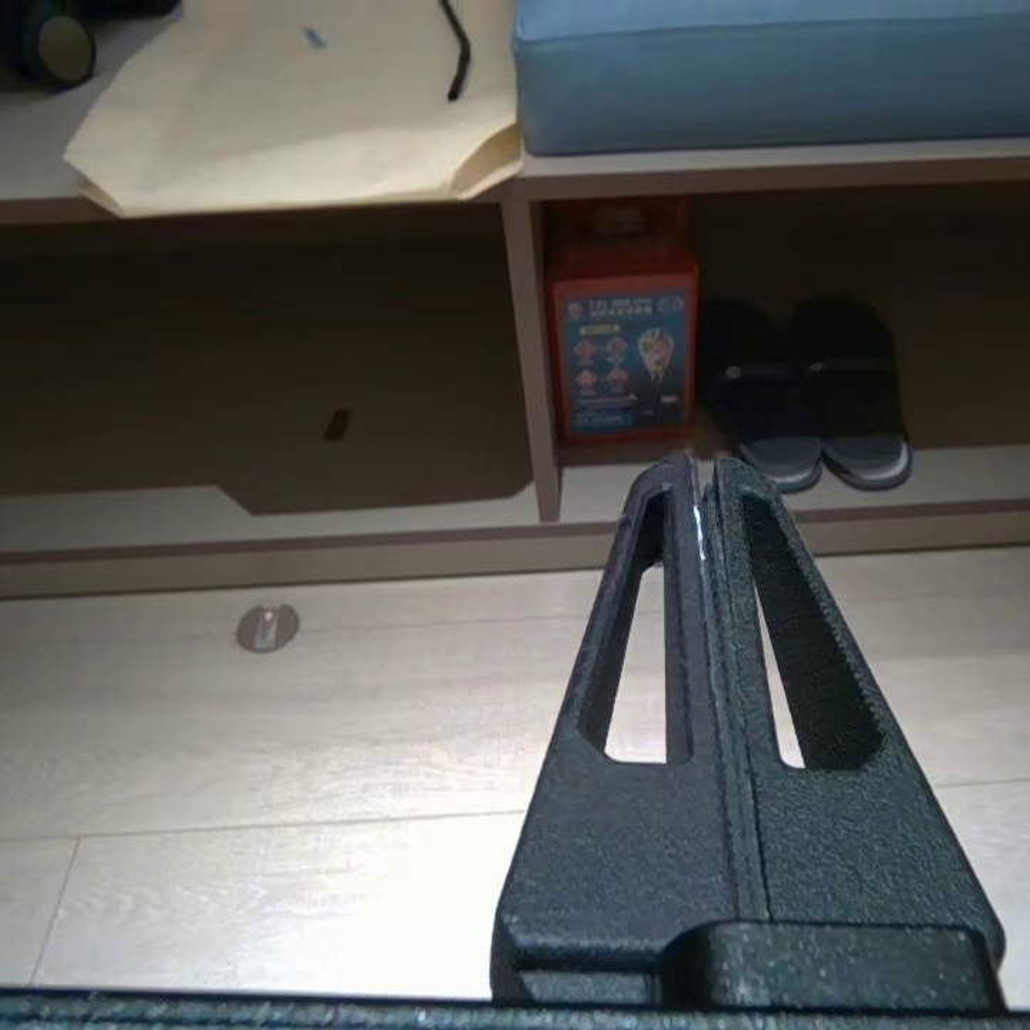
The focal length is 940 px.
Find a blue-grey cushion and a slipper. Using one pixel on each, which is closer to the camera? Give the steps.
Blue-grey cushion: pixel (651, 73), depth ≈ 60.6 cm
Slipper: pixel (841, 334), depth ≈ 99.8 cm
Comparison: 60.6 < 99.8
Closer: blue-grey cushion
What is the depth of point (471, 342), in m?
1.05
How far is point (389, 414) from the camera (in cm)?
97.7
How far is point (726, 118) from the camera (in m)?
0.63
